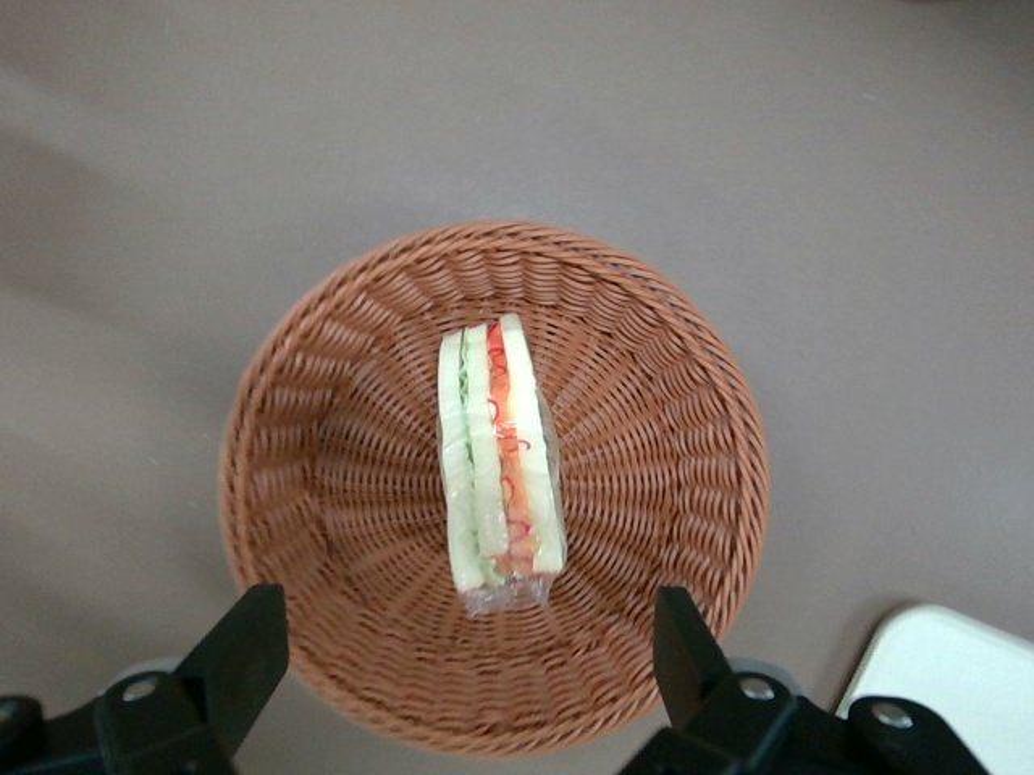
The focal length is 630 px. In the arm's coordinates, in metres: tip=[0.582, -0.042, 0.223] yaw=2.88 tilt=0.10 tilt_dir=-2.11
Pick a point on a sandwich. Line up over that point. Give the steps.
Sandwich: at (498, 469)
Spot straight below the gripper: (485, 498)
Error right in the image ~ 0.006 m
Error up in the image ~ 0.012 m
Image right, in the arm's axes = (cos(yaw), sin(yaw)) = (cos(2.88), sin(2.88)) = (-0.966, 0.259)
Image up, in the arm's axes = (-sin(yaw), cos(yaw)) = (-0.259, -0.966)
Move = error right * image right + error up * image up = 0.006 * (-0.966, 0.259) + 0.012 * (-0.259, -0.966) = (-0.009, -0.010) m
New position = tip + move = (0.582, -0.042) + (-0.009, -0.010) = (0.573, -0.052) m
Distance to move = sqrt((-0.009)**2 + (-0.010)**2) = 0.013 m
Lined up to begin with (within 0.02 m)? 0.013 < 0.02, so yes
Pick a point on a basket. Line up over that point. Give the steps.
Basket: at (323, 485)
Spot straight below the gripper: (485, 498)
Error right in the image ~ -0.099 m
Error up in the image ~ -0.013 m (as if seen from straight overhead; perspective puts the point's pixel above the landing spot)
Image right, in the arm's axes = (cos(yaw), sin(yaw)) = (cos(2.88), sin(2.88)) = (-0.966, 0.259)
Image up, in the arm's axes = (-sin(yaw), cos(yaw)) = (-0.259, -0.966)
Move = error right * image right + error up * image up = -0.099 * (-0.966, 0.259) + (-0.013) * (-0.259, -0.966) = (0.099, -0.013) m
New position = tip + move = (0.582, -0.042) + (0.099, -0.013) = (0.681, -0.055) m
Distance to move = sqrt(0.099**2 + (-0.013)**2) = 0.100 m
Lined up to begin with (within 0.02 m)? 0.100 >= 0.02, so no
